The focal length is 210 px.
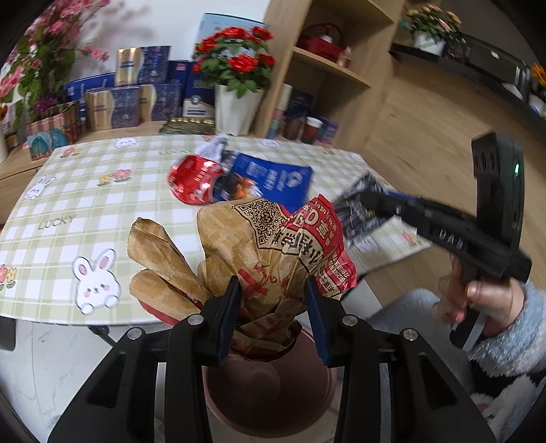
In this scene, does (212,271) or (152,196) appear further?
(152,196)

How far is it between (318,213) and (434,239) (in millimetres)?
86

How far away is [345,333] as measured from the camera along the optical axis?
70mm

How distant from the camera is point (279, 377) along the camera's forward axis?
0.474m

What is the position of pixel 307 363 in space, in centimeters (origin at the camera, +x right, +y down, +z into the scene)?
(8.5, 31.8, 40.8)

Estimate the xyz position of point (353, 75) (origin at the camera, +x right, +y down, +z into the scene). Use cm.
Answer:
(32.4, -59.9, 62.3)

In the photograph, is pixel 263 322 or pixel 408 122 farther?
pixel 408 122

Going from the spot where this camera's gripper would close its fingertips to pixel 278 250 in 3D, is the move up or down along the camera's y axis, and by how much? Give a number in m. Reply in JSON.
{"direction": "up", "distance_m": 0.022}

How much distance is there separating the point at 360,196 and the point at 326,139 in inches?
34.62

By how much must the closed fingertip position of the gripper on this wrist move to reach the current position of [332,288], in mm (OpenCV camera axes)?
(43, 9, 9)

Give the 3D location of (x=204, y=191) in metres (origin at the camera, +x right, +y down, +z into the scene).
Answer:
(-0.110, -0.058, 0.330)

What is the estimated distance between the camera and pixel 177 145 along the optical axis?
1.647ft

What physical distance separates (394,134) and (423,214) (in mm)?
876

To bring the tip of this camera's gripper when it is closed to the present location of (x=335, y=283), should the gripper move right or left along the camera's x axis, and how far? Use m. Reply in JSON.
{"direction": "right", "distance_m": 0.046}

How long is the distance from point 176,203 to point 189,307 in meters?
0.275

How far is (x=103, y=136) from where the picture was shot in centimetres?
52.4

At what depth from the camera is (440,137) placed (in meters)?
0.574

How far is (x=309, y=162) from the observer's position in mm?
639

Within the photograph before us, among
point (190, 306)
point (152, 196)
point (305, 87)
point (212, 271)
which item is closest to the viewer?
point (190, 306)

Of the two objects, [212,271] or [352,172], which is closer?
[212,271]

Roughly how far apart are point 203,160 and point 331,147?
0.765 meters

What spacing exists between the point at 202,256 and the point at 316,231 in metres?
0.208

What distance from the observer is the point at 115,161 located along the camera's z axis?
382 millimetres

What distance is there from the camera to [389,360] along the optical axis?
61mm

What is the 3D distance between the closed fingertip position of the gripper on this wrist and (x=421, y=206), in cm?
12.7

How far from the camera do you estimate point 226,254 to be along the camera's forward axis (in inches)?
4.70

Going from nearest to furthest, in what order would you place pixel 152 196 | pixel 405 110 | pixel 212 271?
1. pixel 212 271
2. pixel 152 196
3. pixel 405 110
